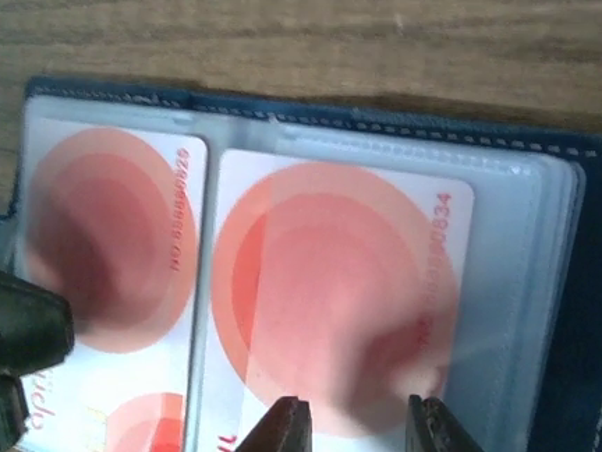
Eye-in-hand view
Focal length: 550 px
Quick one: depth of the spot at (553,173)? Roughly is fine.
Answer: 3 in.
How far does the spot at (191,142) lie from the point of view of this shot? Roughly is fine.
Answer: 5 in.
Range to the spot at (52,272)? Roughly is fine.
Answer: 6 in.
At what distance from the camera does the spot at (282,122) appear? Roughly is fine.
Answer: 5 in.
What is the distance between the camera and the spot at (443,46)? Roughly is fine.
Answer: 4 in.
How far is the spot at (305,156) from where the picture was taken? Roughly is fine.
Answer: 4 in.
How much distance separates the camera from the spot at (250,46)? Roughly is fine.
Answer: 5 in.
